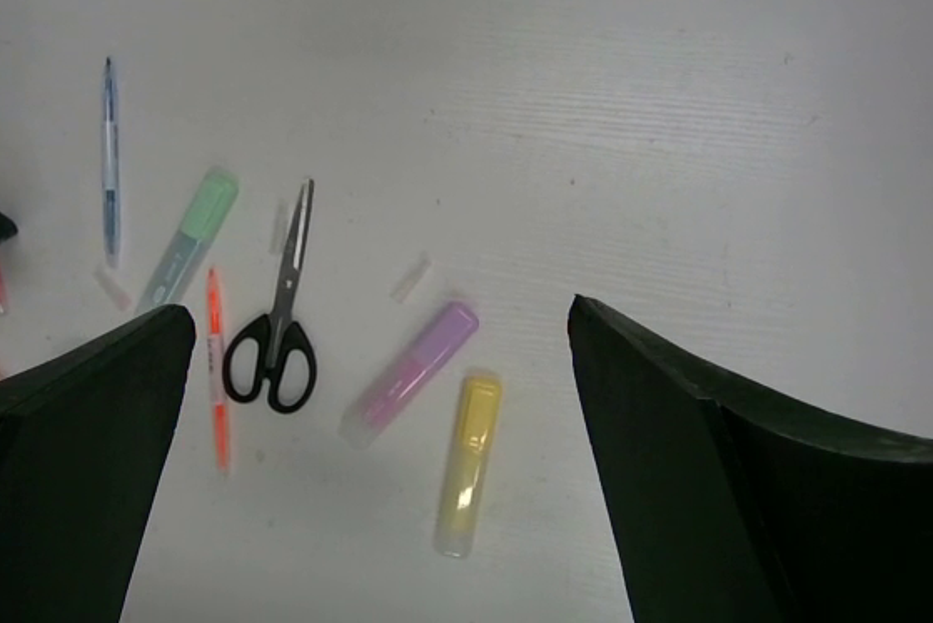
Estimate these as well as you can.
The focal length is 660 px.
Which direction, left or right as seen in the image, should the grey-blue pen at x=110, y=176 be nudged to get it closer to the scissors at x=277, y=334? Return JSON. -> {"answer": "right"}
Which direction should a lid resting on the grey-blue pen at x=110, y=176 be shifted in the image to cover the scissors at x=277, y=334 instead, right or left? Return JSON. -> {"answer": "right"}
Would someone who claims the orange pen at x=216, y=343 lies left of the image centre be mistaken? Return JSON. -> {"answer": "no"}
